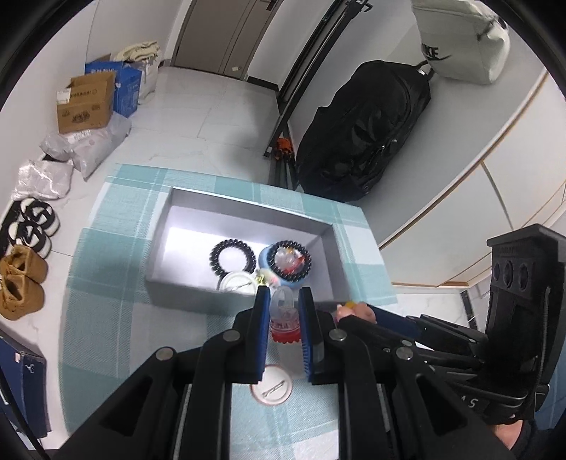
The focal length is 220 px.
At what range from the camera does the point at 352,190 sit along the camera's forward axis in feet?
1.68

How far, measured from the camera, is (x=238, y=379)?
0.07 meters

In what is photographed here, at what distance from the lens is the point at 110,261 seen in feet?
0.56

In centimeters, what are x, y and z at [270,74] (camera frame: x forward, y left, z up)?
(182.2, 12.6, 177.0)

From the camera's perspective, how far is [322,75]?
0.93m

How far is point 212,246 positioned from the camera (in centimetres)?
23.5

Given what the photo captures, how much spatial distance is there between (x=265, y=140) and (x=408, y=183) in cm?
101.7

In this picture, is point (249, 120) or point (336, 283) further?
point (249, 120)

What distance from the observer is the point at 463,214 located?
43.5cm

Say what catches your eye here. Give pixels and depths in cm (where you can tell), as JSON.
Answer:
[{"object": "black coil bracelet", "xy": [232, 256]}, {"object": "white badge", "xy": [235, 282], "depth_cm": 21.4}, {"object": "teal checked cloth", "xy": [106, 255], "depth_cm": 17.0}, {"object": "grey box", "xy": [184, 294], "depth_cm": 15.0}, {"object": "black backpack", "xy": [361, 127], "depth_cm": 40.9}]

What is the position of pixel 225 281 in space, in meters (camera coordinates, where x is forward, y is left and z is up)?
(0.209, 0.057, -0.041)

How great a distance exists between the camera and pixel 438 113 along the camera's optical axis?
34.5 centimetres

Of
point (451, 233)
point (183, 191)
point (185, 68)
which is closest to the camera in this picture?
point (183, 191)

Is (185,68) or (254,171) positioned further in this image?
(185,68)

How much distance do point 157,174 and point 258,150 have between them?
977 millimetres

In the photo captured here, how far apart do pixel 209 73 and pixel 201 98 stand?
0.81 metres

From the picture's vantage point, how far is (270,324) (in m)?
0.12

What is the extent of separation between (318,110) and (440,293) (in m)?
1.39
